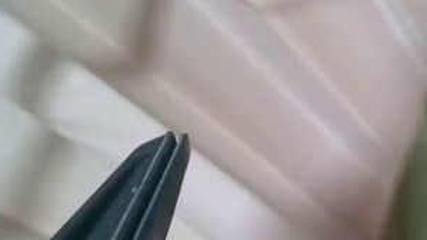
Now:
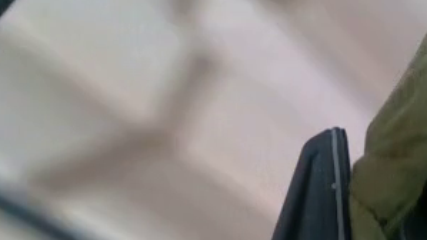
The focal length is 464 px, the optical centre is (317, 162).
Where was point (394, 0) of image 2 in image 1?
[237, 72]
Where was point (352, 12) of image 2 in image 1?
[199, 85]
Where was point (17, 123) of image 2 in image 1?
out of view
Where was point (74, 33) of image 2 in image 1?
out of view
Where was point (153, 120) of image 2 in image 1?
[1, 206]
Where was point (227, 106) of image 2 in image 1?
[83, 182]
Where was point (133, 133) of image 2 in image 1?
out of view
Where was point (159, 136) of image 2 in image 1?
[9, 221]
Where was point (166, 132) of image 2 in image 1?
[17, 216]
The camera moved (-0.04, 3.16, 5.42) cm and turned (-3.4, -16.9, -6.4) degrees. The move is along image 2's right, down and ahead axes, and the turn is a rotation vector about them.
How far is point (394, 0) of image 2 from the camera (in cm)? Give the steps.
Same point in image 1: (237, 72)
Lens distortion: small
Corrected for the turn = (237, 72) rotated by (3.4, 16.9, 6.4) degrees = (387, 43)
Disparity in y = 43 - 0 = 43 px
Pixels from centre = 43 - 162 = -119 px
Depth = (focal length × move down - pixels from centre × move ahead) / disparity = (464 × 3.16 - (-119) × 5.42) / 43 = (1466.24 - (-644.98)) / 43 = 2111.22 / 43 = 49.1 cm
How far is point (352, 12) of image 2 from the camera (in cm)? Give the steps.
Same point in image 1: (199, 85)
Lens distortion: small
Corrected for the turn = (199, 85) rotated by (3.4, 16.9, 6.4) degrees = (348, 54)
Disparity in y = 54 - 12 = 42 px
Pixels from centre = 54 - 162 = -108 px
Depth = (focal length × move down - pixels from centre × move ahead) / disparity = (464 × 3.16 - (-108) × 5.42) / 42 = (1466.24 - (-585.36)) / 42 = 2051.6 / 42 = 48.8 cm
